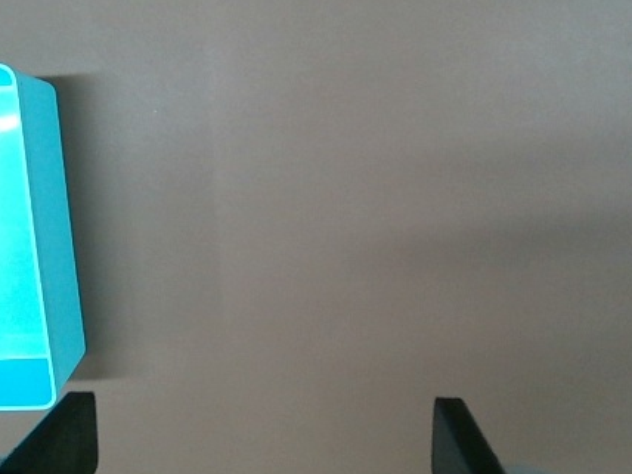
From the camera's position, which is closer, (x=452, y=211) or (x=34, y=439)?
(x=34, y=439)

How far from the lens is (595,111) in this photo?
58.7 centimetres

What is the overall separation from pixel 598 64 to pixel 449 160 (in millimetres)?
177

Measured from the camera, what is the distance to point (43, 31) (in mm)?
566

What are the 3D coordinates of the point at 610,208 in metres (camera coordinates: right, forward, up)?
(0.311, 0.608, 0.030)

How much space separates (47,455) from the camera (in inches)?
4.83

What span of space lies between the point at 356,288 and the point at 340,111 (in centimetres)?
19.0

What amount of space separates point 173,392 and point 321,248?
9.23 inches

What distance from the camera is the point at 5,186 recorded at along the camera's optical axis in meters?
0.598

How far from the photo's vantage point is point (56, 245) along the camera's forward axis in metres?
0.562

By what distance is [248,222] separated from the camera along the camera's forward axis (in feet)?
1.995

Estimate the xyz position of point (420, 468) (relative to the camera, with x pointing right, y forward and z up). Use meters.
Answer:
(0.119, 0.669, -0.265)

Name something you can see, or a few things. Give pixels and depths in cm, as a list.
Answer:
- bin (53,223): 56.0 cm

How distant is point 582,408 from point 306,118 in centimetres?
44.6

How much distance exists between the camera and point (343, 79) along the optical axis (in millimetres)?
578

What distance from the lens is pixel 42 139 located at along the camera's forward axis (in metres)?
0.537

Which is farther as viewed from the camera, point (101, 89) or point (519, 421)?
point (519, 421)

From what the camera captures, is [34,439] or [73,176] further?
[73,176]
